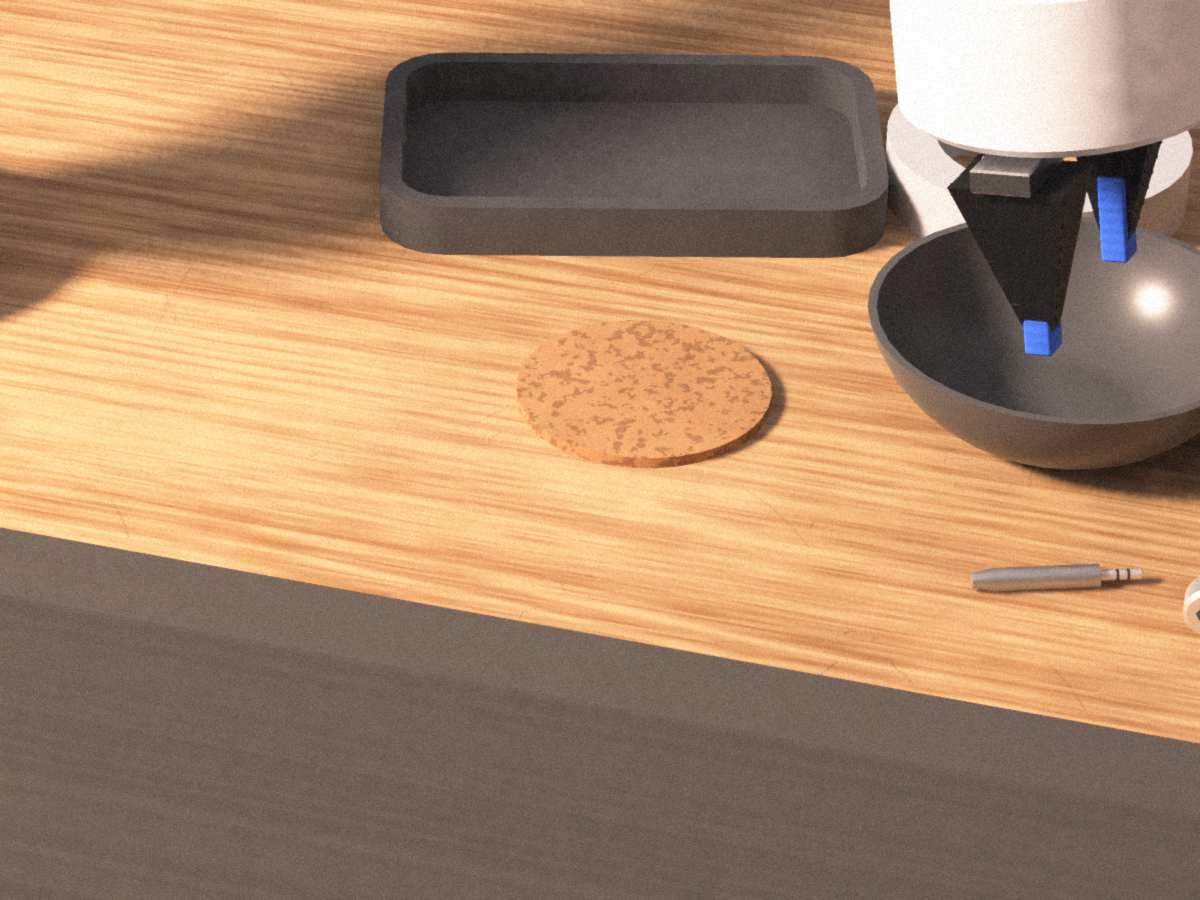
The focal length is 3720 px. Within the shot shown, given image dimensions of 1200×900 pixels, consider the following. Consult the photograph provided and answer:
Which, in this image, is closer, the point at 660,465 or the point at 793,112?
the point at 660,465

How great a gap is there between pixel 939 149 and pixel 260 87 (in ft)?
0.878

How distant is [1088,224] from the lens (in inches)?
50.22

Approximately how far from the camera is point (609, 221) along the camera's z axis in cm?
132.0

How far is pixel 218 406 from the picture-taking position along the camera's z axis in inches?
48.91

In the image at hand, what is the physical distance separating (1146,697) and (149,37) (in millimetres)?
538

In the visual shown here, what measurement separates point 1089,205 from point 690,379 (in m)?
0.168

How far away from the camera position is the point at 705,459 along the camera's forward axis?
1.220 meters

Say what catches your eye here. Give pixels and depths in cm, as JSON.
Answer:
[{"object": "bowl", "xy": [1090, 374], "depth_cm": 126.2}, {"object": "plug", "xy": [1048, 577], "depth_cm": 115.9}]

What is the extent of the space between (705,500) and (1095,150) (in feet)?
1.168

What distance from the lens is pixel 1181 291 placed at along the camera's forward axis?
4.143 feet

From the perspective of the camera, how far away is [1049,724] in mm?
667

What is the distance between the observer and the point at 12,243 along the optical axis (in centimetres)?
132.8

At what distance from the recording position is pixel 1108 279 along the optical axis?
127.7cm

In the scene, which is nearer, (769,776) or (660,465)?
(769,776)

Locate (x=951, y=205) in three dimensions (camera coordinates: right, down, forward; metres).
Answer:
(0.125, -0.087, 1.325)

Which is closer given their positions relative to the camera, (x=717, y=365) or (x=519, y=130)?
(x=717, y=365)

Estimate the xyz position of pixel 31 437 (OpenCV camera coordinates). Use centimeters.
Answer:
(-18.7, -0.4, 122.5)
